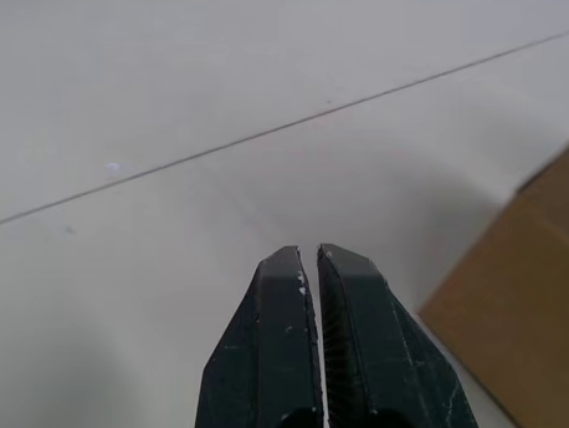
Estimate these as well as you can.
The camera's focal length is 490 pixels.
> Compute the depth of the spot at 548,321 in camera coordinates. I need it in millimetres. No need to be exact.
Approx. 156 mm.
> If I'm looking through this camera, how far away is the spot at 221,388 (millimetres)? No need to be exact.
Approx. 63 mm.
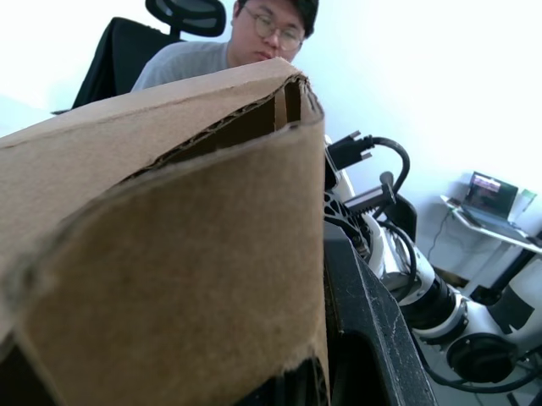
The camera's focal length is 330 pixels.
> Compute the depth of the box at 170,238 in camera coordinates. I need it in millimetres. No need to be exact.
Approx. 54 mm.
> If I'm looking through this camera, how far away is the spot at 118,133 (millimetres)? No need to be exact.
Approx. 67 mm.
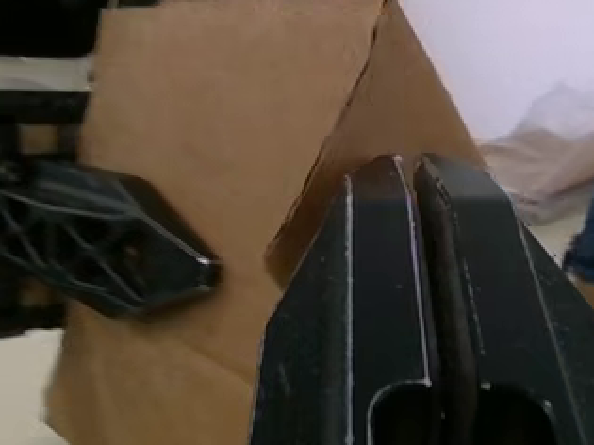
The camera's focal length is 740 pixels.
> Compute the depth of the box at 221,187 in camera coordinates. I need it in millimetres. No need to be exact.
Approx. 123 mm.
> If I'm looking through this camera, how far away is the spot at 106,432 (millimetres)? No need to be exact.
Approx. 160 mm.
